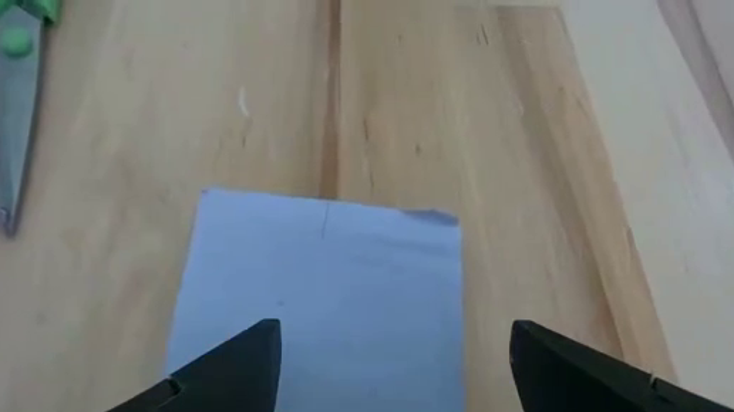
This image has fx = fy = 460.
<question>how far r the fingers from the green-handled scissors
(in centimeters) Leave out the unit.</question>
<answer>17</answer>
